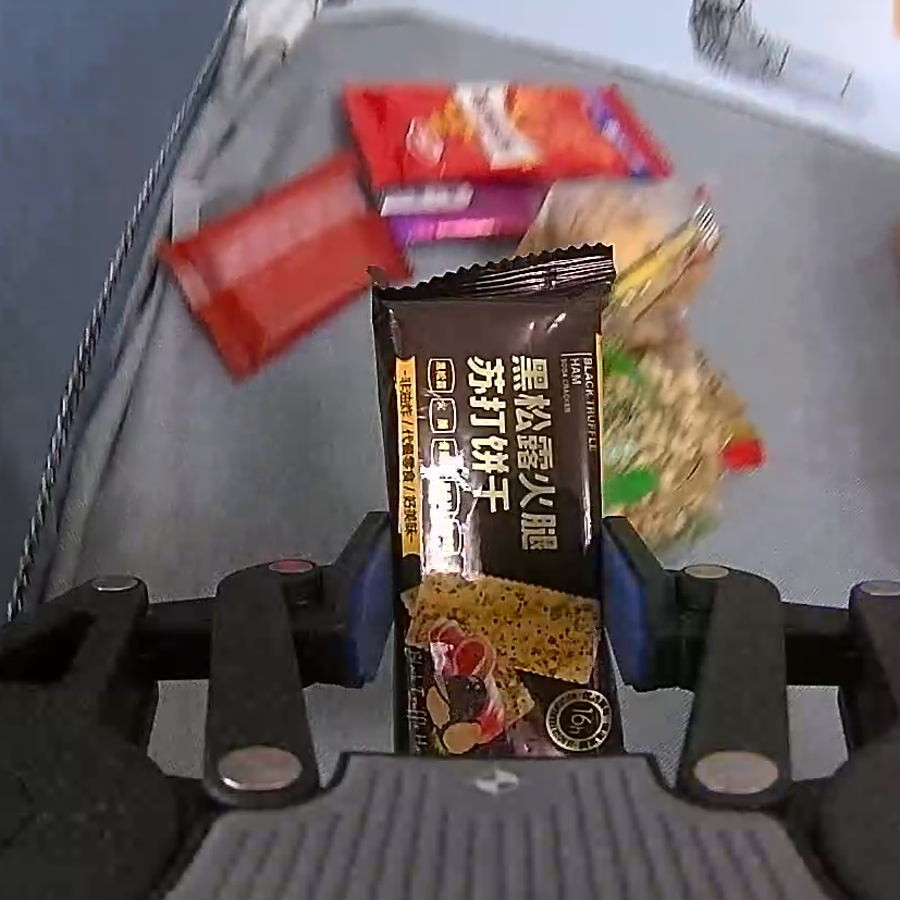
**Question:** If the robot picked up the red packet at (267, 272), would it need to carry it left or right to reach the black cracker packet at (491, 355)?
**Answer:** right

**Question:** From where the camera sits, is the red packet at (267, 272) farther or closer than the black cracker packet at (491, 355)?
**Answer:** farther

